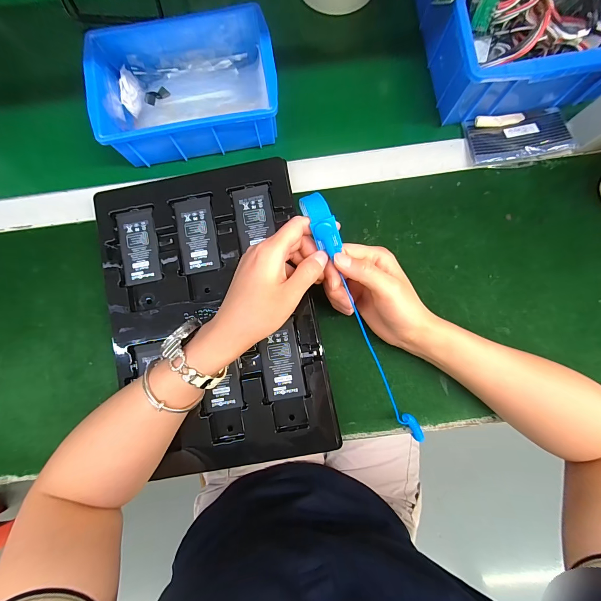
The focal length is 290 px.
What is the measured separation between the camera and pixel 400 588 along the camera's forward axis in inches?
9.07

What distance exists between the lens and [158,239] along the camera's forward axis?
1.126ft

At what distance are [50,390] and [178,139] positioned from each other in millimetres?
332

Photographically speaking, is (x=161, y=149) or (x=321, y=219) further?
(x=161, y=149)

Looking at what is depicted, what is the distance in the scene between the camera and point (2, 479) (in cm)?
33.9

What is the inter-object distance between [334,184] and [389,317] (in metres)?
0.189

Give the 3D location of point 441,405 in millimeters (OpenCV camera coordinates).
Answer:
(162, 121, 340)

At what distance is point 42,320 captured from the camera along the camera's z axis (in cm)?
36.0

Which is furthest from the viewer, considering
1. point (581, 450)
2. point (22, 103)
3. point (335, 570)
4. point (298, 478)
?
point (22, 103)

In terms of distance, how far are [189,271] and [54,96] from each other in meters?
0.471

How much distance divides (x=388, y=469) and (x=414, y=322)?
0.295m

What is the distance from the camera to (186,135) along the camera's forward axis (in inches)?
13.02

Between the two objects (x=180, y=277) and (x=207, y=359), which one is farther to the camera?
(x=180, y=277)

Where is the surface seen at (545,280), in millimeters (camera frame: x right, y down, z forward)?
(289, -24, 347)

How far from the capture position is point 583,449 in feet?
0.908

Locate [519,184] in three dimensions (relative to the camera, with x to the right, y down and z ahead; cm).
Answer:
(26.8, -14.2, 35.9)

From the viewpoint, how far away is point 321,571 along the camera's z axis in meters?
0.246

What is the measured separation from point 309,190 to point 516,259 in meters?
0.263

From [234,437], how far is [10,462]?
26.8 centimetres

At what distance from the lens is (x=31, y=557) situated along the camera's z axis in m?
0.223

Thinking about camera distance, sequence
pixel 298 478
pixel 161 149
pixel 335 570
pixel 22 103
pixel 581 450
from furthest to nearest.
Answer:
pixel 22 103 > pixel 298 478 > pixel 161 149 > pixel 581 450 > pixel 335 570

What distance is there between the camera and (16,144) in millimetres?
463
